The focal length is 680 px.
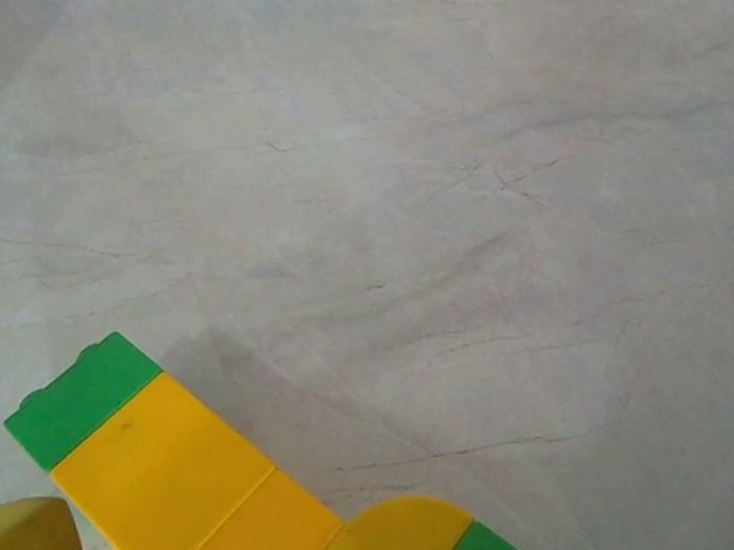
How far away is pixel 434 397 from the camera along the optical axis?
180 millimetres

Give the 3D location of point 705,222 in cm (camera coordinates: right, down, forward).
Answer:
(10.7, -1.7, 20.6)

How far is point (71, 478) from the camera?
14.3 cm

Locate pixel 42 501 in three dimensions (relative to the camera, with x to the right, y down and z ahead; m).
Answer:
(-0.042, 0.029, 0.090)

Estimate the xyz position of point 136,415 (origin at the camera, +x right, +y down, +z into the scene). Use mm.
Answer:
(-50, 31, 151)

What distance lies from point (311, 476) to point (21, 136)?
196mm

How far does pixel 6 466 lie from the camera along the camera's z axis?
18.3 centimetres

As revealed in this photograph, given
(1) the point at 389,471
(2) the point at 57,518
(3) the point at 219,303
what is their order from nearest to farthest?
1. (2) the point at 57,518
2. (1) the point at 389,471
3. (3) the point at 219,303

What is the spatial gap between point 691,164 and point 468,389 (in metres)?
0.116

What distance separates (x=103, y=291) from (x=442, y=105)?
139 mm

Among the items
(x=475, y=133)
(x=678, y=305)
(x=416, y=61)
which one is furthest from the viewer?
(x=416, y=61)

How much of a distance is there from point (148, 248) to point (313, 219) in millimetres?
56

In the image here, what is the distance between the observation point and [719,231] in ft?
0.668

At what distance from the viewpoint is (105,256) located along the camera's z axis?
229 millimetres

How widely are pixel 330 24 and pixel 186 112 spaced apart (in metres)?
0.079

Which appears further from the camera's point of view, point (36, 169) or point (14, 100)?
point (14, 100)

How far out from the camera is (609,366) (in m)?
0.179

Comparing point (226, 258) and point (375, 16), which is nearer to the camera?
point (226, 258)

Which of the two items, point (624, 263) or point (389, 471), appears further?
point (624, 263)

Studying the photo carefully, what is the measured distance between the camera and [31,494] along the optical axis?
177 mm

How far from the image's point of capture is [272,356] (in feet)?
0.639

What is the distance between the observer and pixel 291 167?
246 millimetres

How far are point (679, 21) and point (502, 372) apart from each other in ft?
0.621
